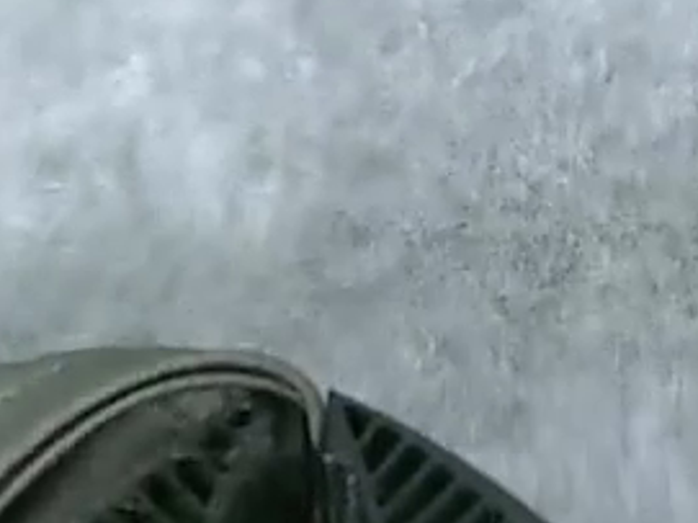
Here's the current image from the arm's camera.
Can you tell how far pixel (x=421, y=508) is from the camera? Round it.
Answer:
It's 0.12 m away.
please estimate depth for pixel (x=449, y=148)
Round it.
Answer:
I'd estimate 0.19 m.
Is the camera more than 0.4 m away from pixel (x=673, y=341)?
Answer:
nope
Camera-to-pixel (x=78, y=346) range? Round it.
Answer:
That's 0.19 m.
